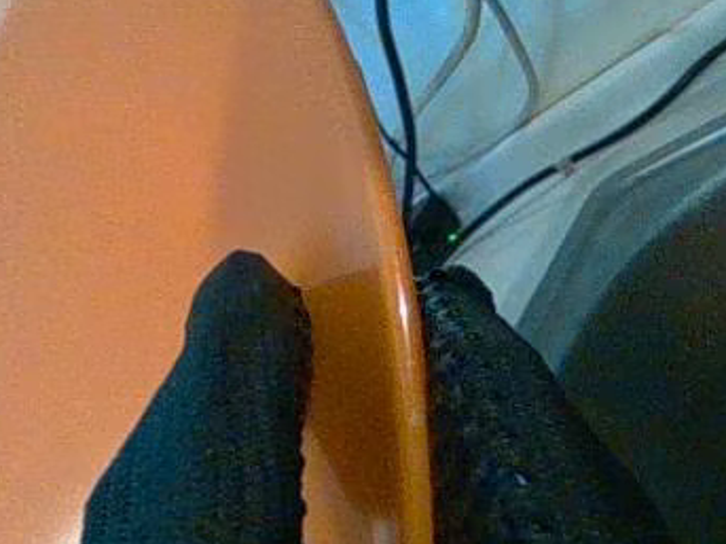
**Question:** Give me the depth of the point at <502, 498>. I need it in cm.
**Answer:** 6.7 cm

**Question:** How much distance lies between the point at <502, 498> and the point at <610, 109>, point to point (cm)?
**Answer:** 46.5 cm

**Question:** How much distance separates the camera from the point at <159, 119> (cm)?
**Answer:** 14.8 cm

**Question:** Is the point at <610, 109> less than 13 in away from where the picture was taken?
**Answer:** no

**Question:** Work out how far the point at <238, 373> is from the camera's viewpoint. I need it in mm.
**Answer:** 74 mm

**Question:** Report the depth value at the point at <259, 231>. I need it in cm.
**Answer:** 12.0 cm

